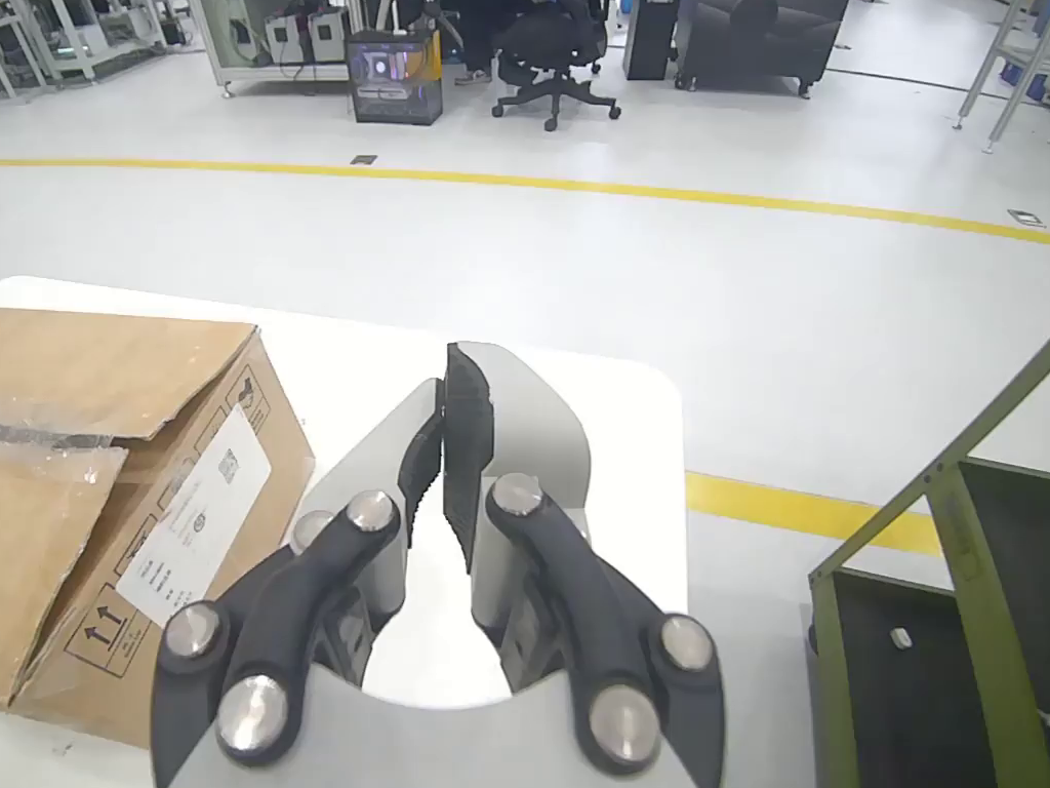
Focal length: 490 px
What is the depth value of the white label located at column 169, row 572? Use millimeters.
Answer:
281 millimetres
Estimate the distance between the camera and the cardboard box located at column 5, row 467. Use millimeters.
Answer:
257 millimetres
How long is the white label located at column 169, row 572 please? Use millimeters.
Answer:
123 millimetres
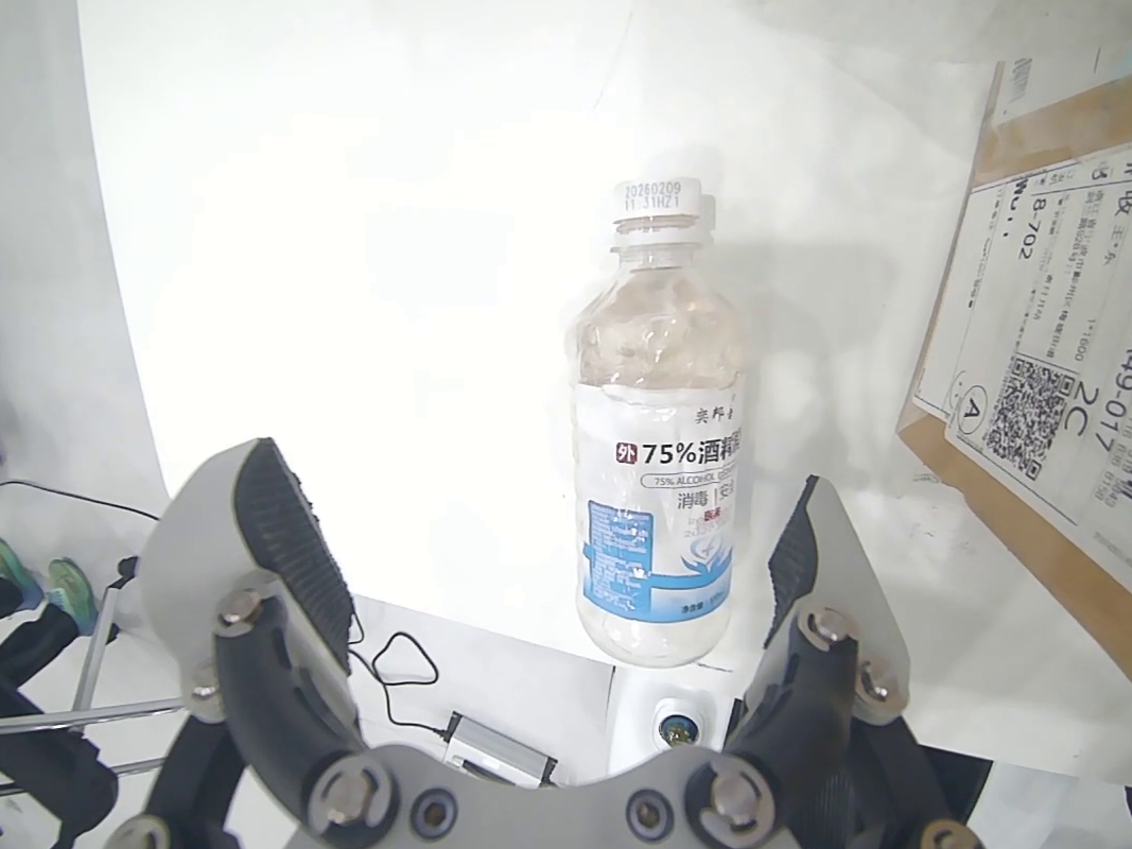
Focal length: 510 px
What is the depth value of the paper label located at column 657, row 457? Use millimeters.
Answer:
163 millimetres
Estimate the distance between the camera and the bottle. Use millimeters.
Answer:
154 millimetres
